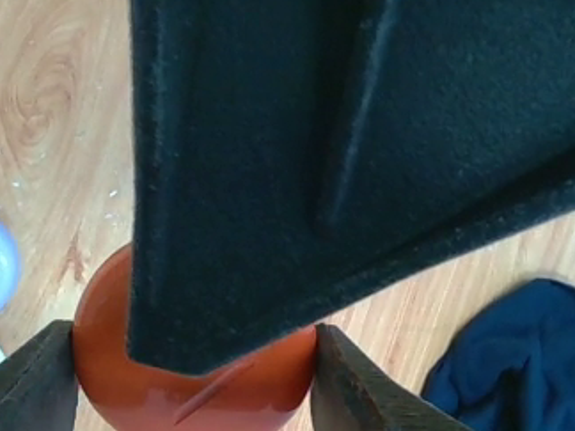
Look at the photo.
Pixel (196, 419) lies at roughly 13.3 centimetres from the camera.
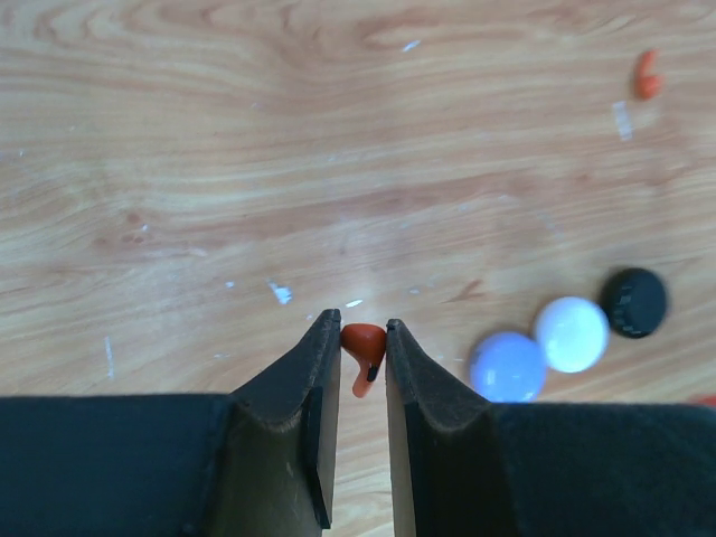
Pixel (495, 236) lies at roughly 27.6 centimetres from the camera.
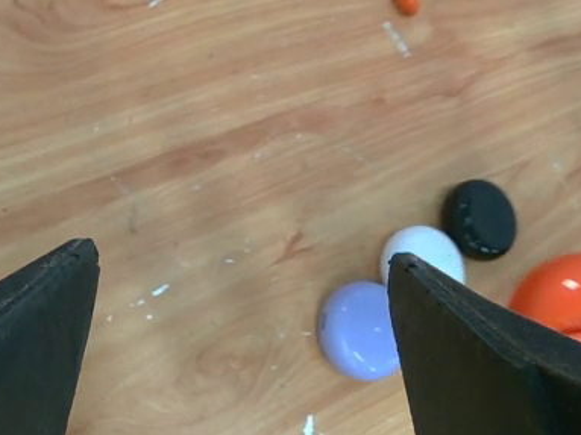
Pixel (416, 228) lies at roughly 33.4 centimetres from the camera.
